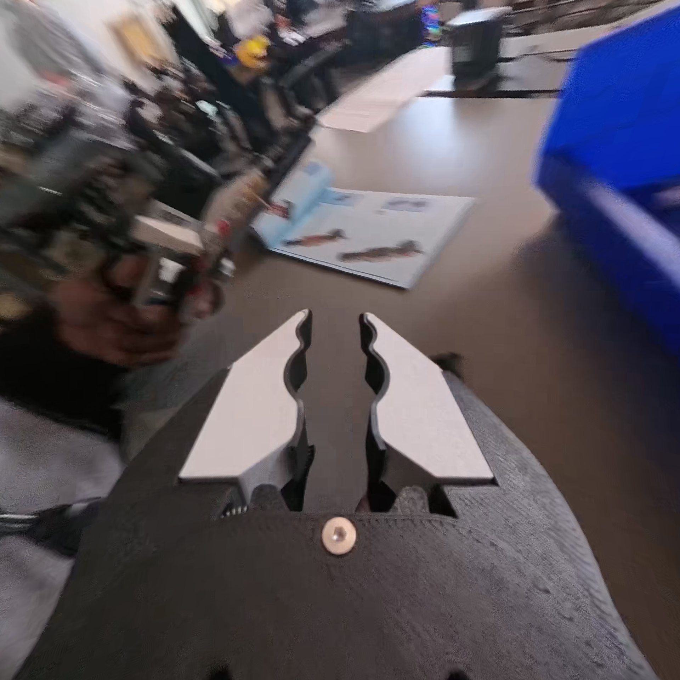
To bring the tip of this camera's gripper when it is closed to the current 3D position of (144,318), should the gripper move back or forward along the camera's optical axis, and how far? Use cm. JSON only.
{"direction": "forward", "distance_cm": 7.3}

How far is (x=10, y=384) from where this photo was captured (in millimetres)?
266

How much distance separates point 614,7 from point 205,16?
478.0 cm

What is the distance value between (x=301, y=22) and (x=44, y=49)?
1.150 metres

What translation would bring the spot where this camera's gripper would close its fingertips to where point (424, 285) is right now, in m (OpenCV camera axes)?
(0.074, -0.032, 0.090)

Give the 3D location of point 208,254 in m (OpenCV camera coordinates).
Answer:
(-0.077, -0.050, 0.168)

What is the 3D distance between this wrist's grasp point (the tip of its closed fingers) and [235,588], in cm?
12.2

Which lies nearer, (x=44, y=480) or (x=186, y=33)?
(x=44, y=480)

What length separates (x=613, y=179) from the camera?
21.7 centimetres

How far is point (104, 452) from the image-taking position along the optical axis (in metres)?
0.254

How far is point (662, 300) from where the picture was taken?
5.20 inches

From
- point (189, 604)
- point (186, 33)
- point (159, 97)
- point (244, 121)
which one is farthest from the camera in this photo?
point (159, 97)

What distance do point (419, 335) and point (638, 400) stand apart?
12.3 cm

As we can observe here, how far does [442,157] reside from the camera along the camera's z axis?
34.3cm

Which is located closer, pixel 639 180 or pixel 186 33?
pixel 639 180

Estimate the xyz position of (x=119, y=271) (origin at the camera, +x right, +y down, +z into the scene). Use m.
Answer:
(-0.152, -0.047, 0.197)

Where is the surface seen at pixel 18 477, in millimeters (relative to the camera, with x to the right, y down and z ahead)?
(-217, 93, 193)

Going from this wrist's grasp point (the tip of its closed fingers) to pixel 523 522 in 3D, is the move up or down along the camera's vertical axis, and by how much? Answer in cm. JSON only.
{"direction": "down", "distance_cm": 5.1}

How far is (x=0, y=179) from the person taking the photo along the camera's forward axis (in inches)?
47.34

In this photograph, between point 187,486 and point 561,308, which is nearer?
point 187,486

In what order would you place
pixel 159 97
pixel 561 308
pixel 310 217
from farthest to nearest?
1. pixel 159 97
2. pixel 310 217
3. pixel 561 308

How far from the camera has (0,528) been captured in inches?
6.37

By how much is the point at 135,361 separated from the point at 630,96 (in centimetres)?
40.1

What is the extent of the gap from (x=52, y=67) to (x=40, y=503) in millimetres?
1876

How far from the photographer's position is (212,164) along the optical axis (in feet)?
11.708

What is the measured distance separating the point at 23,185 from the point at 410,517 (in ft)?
6.435

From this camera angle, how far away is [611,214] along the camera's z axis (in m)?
0.157
